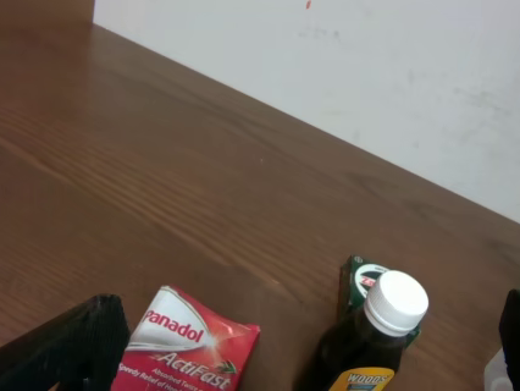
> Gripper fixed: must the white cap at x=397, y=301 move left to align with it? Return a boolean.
true
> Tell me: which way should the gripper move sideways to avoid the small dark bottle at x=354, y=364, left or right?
left
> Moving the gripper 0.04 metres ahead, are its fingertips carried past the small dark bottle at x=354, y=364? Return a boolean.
false
